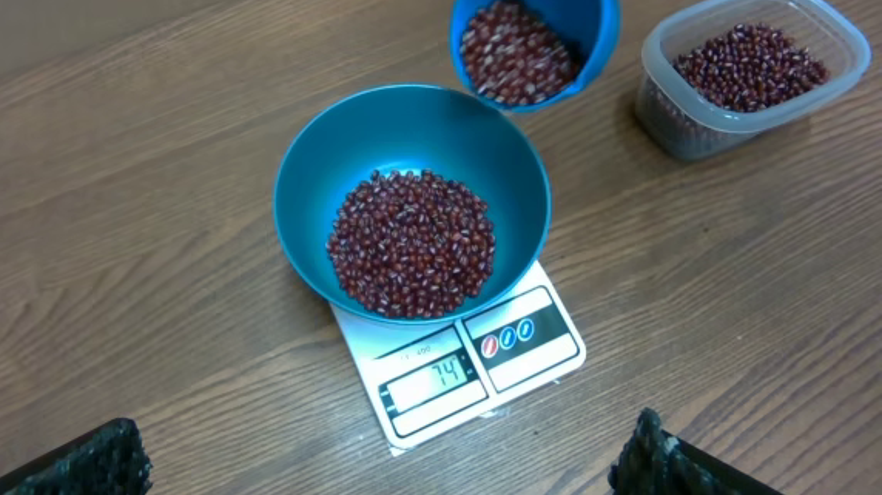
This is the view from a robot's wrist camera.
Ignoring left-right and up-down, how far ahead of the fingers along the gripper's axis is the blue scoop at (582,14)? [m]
0.233 meters.
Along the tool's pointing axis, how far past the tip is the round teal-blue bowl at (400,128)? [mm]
About 299 millimeters along the axis.
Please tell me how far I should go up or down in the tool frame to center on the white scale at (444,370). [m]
The gripper should go 0.141 meters down.
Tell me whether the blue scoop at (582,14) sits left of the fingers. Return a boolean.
False
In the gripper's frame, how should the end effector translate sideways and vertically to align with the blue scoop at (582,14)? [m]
Move the gripper 0.104 meters right and 0.079 meters up.
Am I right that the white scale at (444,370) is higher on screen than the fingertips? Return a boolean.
True.
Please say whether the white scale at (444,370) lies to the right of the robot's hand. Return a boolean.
True
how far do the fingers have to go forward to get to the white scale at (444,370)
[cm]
Approximately 20.9 centimeters.
